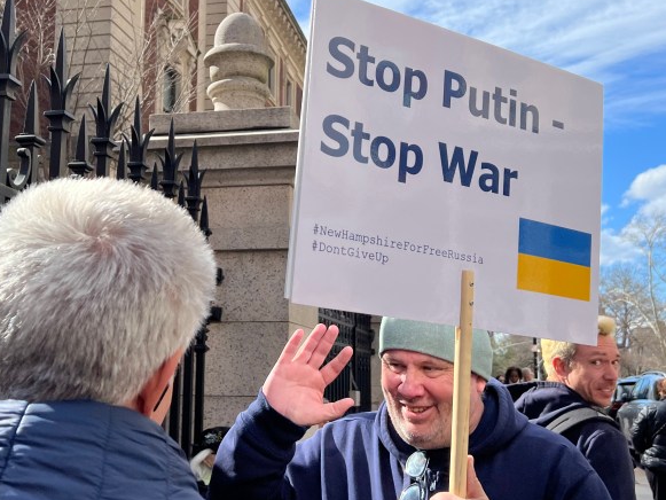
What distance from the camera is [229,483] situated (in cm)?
233

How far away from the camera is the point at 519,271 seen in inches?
102

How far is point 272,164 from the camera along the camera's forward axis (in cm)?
572

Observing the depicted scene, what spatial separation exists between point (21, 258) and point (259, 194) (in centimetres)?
447

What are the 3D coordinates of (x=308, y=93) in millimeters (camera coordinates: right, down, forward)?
(-61, -393, 2237)

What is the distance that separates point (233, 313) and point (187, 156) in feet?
3.68

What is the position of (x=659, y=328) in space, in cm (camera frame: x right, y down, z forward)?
(2261, 543, 6429)

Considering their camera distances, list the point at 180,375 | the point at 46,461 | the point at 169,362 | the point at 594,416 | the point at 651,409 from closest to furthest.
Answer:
the point at 46,461, the point at 169,362, the point at 594,416, the point at 180,375, the point at 651,409

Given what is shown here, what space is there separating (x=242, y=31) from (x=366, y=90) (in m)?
4.31

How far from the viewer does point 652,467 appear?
9.14 m

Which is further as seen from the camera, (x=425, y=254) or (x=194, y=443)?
(x=194, y=443)

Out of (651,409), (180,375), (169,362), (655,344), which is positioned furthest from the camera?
(655,344)

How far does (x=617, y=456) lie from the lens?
133 inches

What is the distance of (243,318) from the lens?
18.8 feet

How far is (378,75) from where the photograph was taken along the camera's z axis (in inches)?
94.6

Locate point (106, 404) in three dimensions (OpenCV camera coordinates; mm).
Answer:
(-314, 213, 1221)

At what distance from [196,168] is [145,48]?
14436 mm

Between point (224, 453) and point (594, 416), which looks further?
point (594, 416)

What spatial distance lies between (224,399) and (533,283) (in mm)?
3482

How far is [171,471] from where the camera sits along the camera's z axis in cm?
120

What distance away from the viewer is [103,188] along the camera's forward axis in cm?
141

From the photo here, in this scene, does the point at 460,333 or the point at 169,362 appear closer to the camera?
the point at 169,362

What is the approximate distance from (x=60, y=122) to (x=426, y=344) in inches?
72.5
